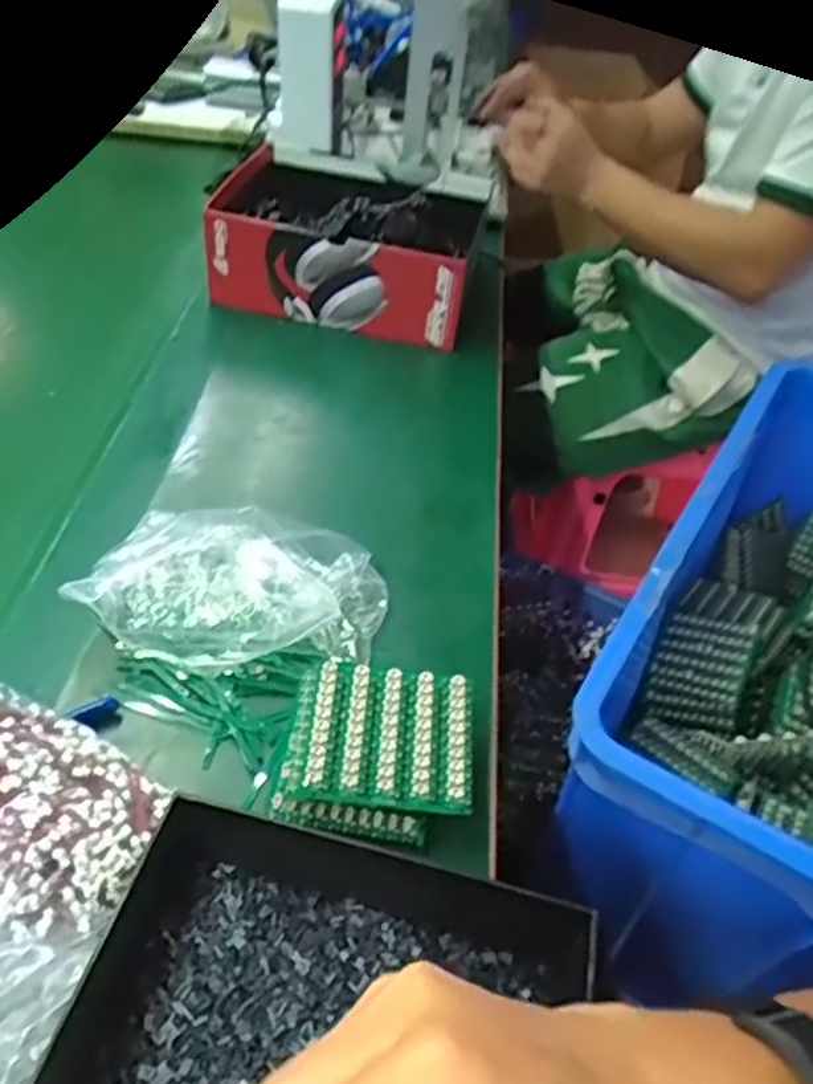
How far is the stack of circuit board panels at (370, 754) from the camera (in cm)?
44.1
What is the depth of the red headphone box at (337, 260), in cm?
81.7
